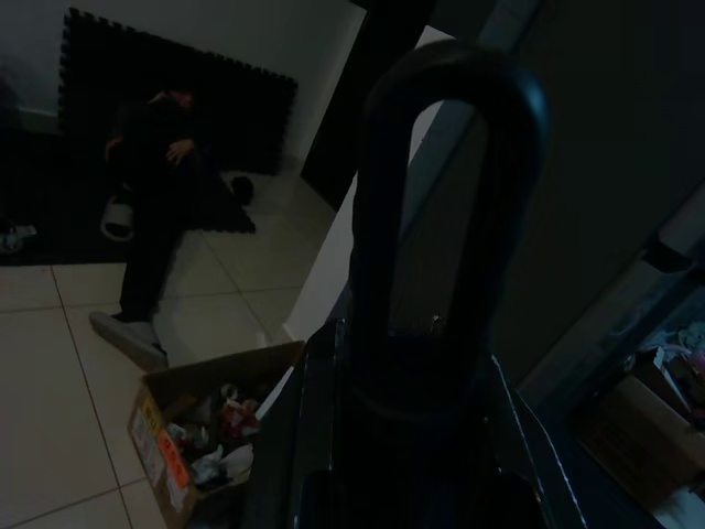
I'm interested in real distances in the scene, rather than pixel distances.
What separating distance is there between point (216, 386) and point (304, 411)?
1.112 metres

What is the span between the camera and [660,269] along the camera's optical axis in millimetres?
802

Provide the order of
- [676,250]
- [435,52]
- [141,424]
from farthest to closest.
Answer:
[141,424], [676,250], [435,52]

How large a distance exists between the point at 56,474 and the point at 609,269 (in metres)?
1.124

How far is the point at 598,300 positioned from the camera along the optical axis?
851 millimetres

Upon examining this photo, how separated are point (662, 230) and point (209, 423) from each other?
0.968m

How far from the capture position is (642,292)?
0.820 metres

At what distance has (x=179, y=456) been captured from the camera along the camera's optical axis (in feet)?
2.637

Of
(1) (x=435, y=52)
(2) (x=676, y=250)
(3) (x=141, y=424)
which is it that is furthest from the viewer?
(3) (x=141, y=424)

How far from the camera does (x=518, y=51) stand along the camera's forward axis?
0.946 meters

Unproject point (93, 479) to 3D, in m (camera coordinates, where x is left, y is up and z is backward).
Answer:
(0.523, -0.428, -0.889)

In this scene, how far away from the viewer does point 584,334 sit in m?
0.875

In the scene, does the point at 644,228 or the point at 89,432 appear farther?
the point at 89,432

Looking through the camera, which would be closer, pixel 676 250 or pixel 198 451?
pixel 676 250

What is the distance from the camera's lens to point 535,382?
0.947m

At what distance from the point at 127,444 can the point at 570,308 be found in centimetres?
96.5

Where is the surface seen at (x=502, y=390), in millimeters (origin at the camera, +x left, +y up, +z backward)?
(-24, -21, -76)

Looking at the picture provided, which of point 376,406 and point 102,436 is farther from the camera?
point 102,436

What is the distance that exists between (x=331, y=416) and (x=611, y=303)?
0.911m

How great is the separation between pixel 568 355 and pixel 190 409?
83.3 cm

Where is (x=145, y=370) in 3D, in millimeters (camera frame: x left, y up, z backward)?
(530, -269, -1127)

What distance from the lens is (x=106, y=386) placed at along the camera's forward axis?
1.054 metres

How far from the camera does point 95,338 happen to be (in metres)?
1.142
